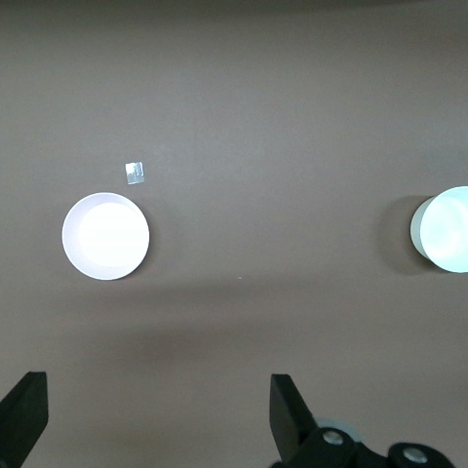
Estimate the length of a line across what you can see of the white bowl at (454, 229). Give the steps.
Physical span ≈ 11.6 cm
Opposite edges: (451, 188), (451, 271)
Span in pixels = 271 - 188 = 83 px
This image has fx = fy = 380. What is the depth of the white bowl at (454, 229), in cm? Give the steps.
Depth = focal length · physical span / span in pixels = 380 · 11.6 / 83 = 53.1 cm
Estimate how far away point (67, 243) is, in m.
0.54
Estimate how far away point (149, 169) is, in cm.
55.2
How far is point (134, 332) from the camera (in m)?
0.57
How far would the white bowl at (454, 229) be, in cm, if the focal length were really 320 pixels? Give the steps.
Depth = focal length · physical span / span in pixels = 320 · 11.6 / 83 = 44.7 cm
